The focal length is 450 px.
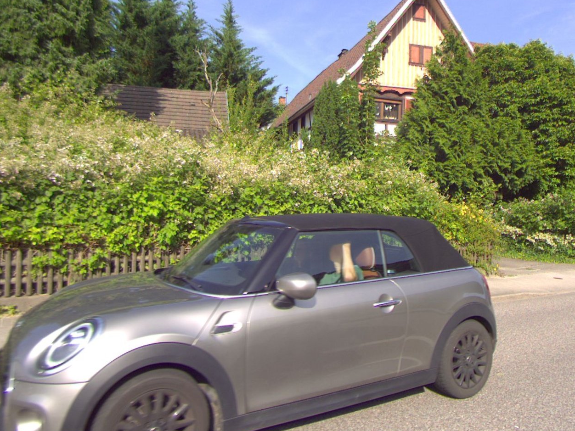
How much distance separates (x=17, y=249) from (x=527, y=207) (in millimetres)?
14573

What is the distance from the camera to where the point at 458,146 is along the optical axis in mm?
16241

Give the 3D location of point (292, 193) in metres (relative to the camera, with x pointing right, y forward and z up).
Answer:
(0.10, 7.78, 0.37)

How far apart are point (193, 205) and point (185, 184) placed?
0.34m

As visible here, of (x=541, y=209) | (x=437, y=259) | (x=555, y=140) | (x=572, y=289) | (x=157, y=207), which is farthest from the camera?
(x=555, y=140)

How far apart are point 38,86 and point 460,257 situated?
12659mm

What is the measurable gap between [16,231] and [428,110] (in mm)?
15880

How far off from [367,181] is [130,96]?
53.0 feet

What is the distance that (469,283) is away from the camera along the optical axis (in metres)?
3.56

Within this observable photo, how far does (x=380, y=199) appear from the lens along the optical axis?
766 centimetres

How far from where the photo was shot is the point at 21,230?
18.5 ft

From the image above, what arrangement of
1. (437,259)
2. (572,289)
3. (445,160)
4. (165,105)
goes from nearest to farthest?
(437,259) < (572,289) < (445,160) < (165,105)

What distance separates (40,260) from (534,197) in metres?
14.4

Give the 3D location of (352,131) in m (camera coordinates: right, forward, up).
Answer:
(1.69, 11.69, 2.10)

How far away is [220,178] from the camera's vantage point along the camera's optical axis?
6.84 metres

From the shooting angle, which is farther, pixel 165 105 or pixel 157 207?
pixel 165 105

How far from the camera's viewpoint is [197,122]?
20.8 meters

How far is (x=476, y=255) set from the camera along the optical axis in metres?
3.90

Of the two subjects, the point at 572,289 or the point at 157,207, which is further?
the point at 572,289

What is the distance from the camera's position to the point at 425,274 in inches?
139

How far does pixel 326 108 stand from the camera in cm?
1271

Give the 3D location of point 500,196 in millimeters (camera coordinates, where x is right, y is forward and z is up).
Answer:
(8842, 18527, 758)

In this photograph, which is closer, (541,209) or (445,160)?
(541,209)
